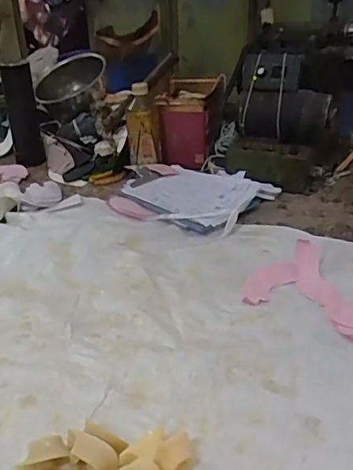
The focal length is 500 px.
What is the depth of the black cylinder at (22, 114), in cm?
106.9
